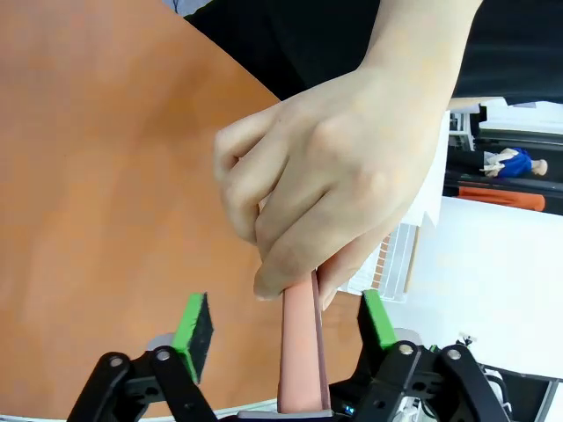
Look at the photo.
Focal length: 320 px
The spot at pixel (153, 377) is how far from the camera? -> about 9.0 cm
Please tell me the depth of the spot at pixel (280, 226) as seen from the camera. -> about 18.0 cm
Seen from the camera, which is farther off, the spot at pixel (101, 18) or the spot at pixel (319, 250)? -> the spot at pixel (101, 18)
how about the spot at pixel (405, 156), is it farther than 29 cm from the camera -> no
How far away from the viewer does the spot at pixel (28, 278) sit? -> about 27.7 cm
What is the true 3D distance from the spot at pixel (28, 278) to the spot at pixel (319, 250)? -> about 33.0 cm
How much distance separates the camera from the spot at pixel (286, 228)? -> about 17.9 cm
